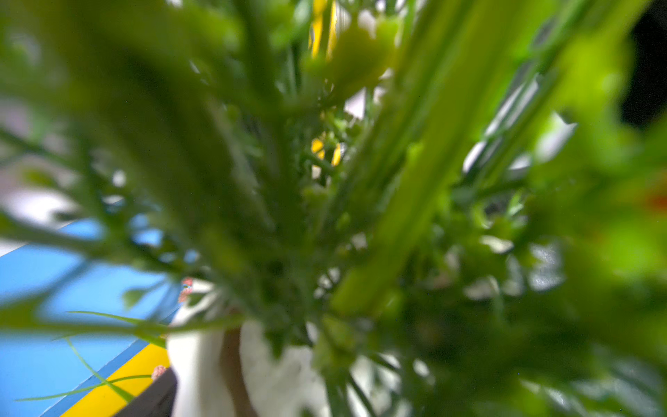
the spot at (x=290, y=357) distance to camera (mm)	75
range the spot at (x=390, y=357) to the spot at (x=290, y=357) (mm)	32
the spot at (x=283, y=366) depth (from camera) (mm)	71
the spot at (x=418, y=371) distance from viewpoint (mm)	67
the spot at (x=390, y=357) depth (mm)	74
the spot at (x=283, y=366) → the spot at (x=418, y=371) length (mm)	39
